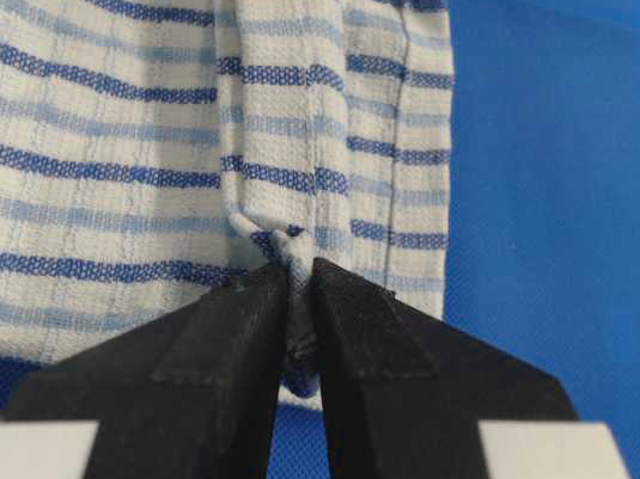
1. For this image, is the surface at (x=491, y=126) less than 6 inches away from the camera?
no
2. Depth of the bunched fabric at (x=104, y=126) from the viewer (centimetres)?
19.6 centimetres
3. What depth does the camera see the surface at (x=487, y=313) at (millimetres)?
235 millimetres
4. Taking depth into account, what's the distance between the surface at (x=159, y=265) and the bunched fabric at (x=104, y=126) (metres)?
0.041 metres
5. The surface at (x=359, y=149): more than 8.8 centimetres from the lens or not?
yes
